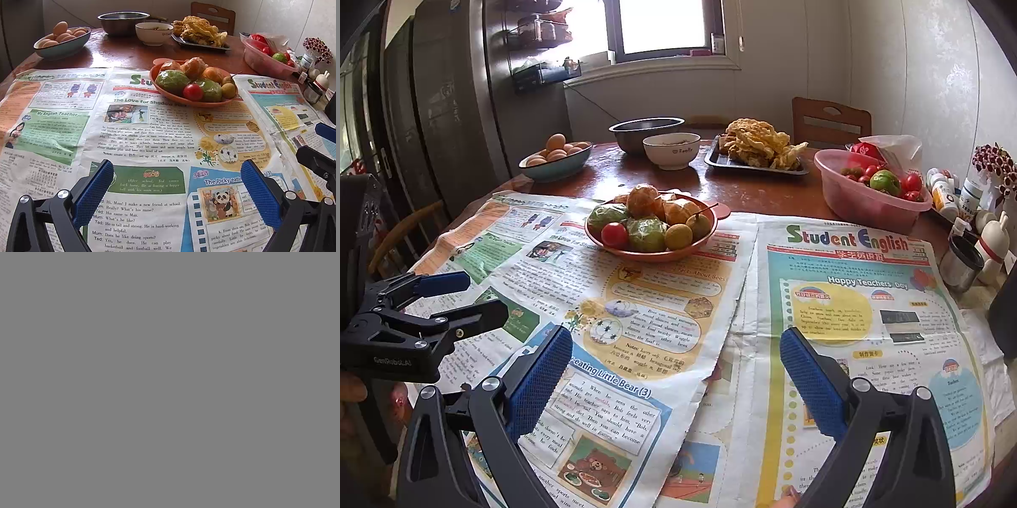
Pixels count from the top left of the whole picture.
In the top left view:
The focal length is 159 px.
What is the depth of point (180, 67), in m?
0.266
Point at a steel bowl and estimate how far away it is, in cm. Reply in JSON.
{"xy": [122, 21], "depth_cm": 40.5}
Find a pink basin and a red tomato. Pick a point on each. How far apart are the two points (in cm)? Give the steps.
Pink basin: at (266, 63), depth ~ 37.5 cm
Red tomato: at (193, 92), depth ~ 22.0 cm
Offset in the image plane ~ 26.1 cm
Depth offset = 37.5 - 22.0 = 15.5 cm
Straight-line distance = sqrt(offset in the image plane**2 + depth offset**2) = sqrt(26.1**2 + 15.5**2) = 30.4 cm
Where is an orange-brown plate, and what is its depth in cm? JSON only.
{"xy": [173, 98], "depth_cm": 22.9}
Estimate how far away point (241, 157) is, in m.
0.197
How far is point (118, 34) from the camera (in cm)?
45.1
